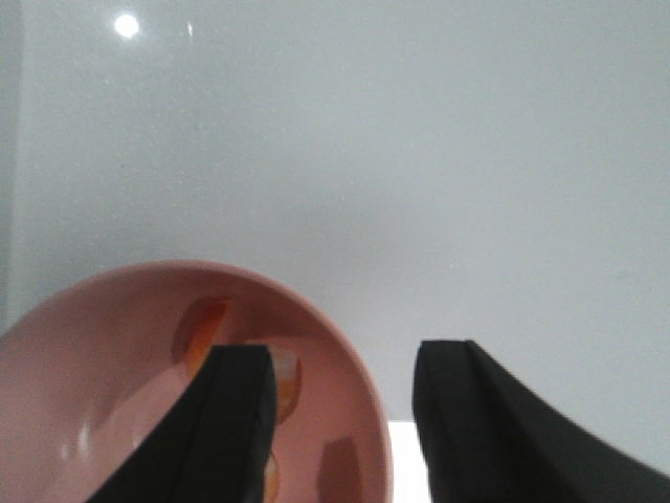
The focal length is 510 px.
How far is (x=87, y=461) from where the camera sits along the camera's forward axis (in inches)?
7.52

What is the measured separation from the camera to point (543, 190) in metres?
0.232

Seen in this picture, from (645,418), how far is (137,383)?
0.703 feet

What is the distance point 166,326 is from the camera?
0.193 m

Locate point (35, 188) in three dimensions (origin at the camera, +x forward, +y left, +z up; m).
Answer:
(0.212, 0.121, 0.021)

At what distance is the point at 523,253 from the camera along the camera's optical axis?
0.229 metres

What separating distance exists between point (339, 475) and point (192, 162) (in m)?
0.141

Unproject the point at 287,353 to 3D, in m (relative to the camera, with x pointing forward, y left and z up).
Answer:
(0.209, 0.018, -0.046)

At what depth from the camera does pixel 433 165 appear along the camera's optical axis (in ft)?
0.749

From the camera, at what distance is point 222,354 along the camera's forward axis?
10.7 centimetres

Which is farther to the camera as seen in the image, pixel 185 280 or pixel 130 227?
pixel 130 227

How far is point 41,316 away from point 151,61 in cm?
11.5

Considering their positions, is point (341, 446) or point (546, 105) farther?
point (546, 105)

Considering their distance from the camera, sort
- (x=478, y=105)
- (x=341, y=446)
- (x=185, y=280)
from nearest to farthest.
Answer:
(x=185, y=280) < (x=341, y=446) < (x=478, y=105)

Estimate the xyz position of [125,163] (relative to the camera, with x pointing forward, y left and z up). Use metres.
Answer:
(0.216, 0.086, 0.031)

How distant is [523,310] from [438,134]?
8.6cm

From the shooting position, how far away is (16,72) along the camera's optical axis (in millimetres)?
215

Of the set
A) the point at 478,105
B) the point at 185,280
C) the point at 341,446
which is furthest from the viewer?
the point at 478,105

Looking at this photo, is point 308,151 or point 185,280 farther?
point 308,151

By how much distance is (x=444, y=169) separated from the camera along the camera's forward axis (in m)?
0.229

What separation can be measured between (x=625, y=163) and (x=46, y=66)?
25.6cm

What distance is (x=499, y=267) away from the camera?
22.7 cm

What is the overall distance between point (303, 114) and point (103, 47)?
0.088 m
